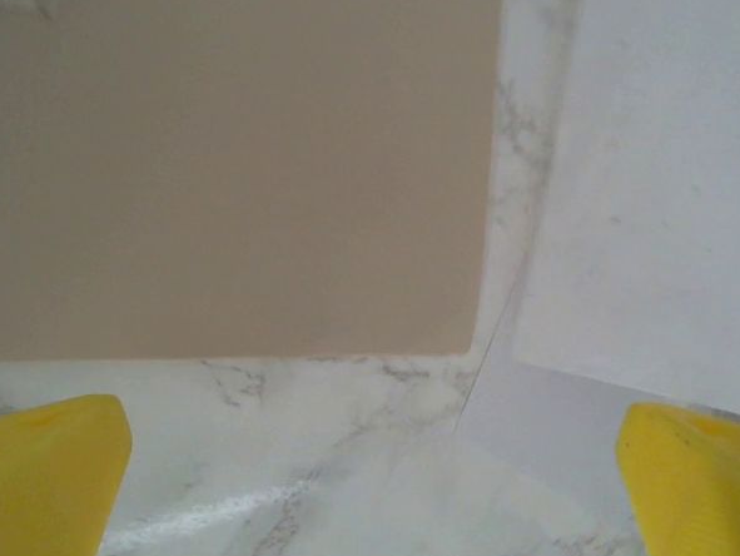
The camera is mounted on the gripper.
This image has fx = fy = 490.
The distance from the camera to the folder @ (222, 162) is 7.1 in.
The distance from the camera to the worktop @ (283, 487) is 7.9 in.
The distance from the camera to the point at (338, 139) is 8.3 in.
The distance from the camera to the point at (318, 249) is 8.1 in.
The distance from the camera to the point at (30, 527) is 2.8 in.
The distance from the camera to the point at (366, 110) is 8.6 in.
